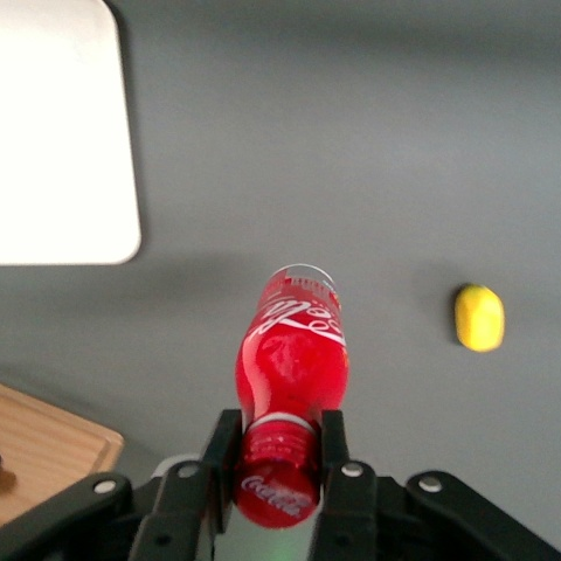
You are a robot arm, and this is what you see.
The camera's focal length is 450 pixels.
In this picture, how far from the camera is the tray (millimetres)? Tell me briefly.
In this image, the depth of the tray is roughly 457 millimeters.
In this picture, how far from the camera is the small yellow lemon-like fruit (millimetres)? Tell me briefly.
In this image, the depth of the small yellow lemon-like fruit is roughly 515 millimeters.
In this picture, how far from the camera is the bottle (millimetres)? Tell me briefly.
In this image, the depth of the bottle is roughly 182 millimeters.
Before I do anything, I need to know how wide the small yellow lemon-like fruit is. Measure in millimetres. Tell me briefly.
The small yellow lemon-like fruit has a width of 59 millimeters.
